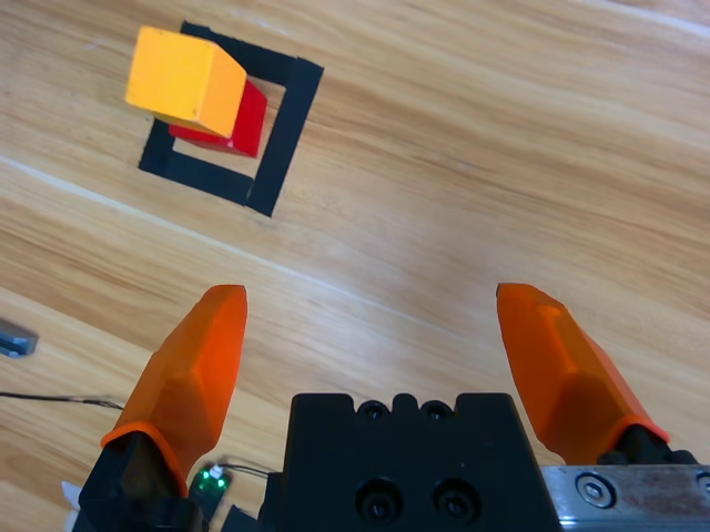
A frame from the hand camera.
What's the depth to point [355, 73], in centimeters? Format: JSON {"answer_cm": 27.5}
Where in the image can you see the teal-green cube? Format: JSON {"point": null}
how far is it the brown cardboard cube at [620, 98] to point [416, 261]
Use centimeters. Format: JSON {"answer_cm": null}
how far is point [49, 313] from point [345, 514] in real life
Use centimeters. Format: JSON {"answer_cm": 33.7}
